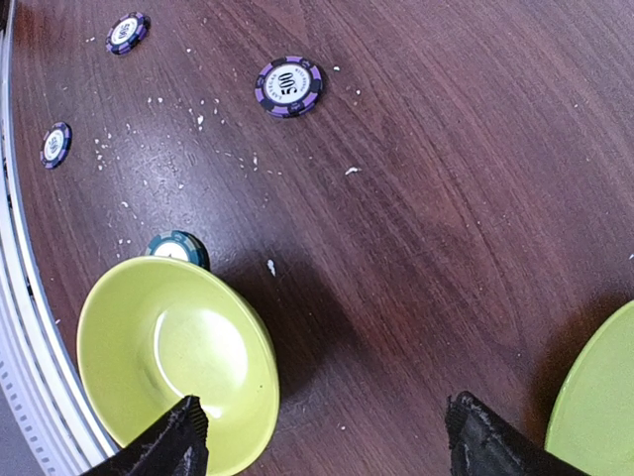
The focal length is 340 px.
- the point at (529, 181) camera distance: 0.169 meters.
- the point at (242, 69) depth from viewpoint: 0.195 meters.
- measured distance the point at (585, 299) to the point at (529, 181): 0.082 meters.
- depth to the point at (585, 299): 0.159 meters.
